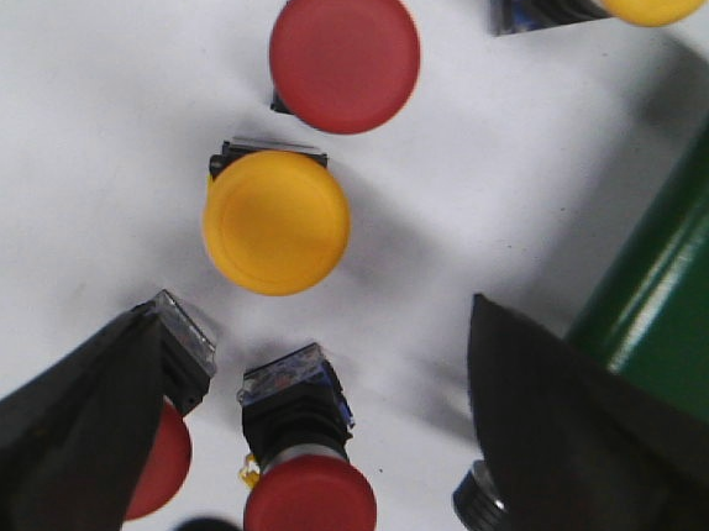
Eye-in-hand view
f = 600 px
Query: Give me the width of the yellow button at (x=277, y=213), please. Use mm.
Result: The true width of the yellow button at (x=277, y=213) is 37 millimeters.
Query: Estimate the camera's range to the smaller glossy red button at (x=163, y=474). Use mm.
Result: The smaller glossy red button at (x=163, y=474) appears at a camera distance of 165 millimeters.
